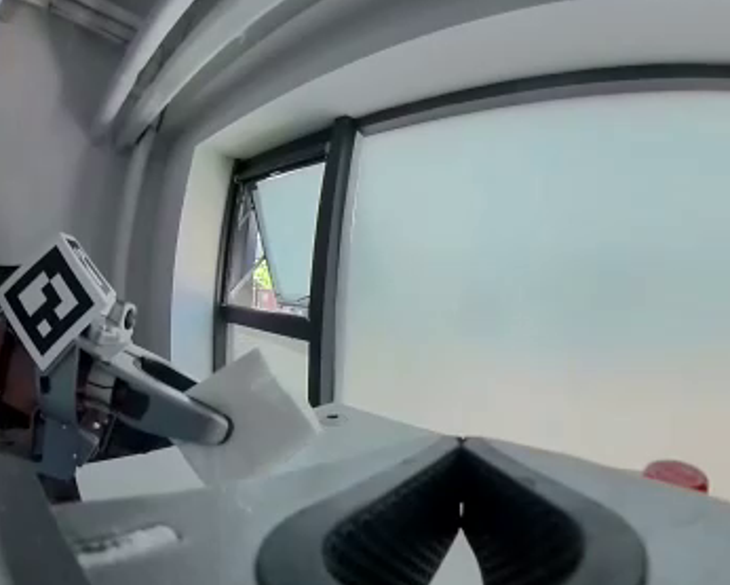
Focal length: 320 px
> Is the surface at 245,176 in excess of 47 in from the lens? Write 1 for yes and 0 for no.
1
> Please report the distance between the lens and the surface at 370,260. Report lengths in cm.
Approx. 124.2 cm.
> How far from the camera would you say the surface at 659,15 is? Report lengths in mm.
Approx. 376 mm.
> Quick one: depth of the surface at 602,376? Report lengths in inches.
Approx. 27.1 in.
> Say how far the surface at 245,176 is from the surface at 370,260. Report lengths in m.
Approx. 1.061 m.
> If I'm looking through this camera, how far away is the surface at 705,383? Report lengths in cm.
Approx. 49.7 cm.
